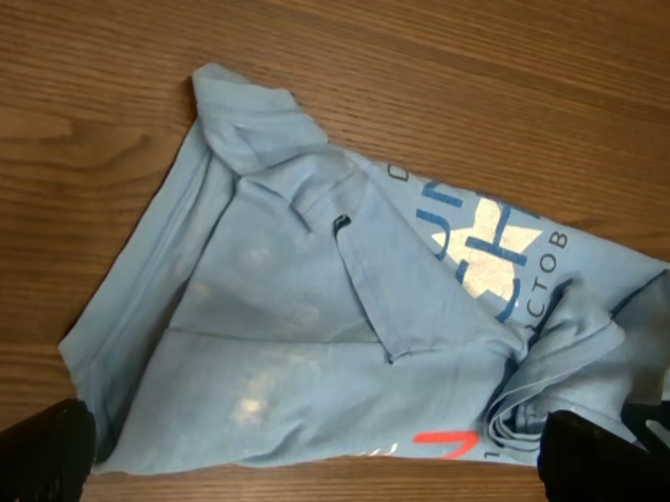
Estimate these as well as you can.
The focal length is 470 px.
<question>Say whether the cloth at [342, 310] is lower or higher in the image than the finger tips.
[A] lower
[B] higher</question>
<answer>B</answer>
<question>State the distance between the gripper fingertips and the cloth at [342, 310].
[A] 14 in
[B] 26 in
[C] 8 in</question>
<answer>C</answer>
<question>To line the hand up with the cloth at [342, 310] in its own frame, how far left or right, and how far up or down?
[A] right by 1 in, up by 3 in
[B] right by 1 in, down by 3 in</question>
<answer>B</answer>
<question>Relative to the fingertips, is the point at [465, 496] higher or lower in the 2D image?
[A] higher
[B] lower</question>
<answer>B</answer>
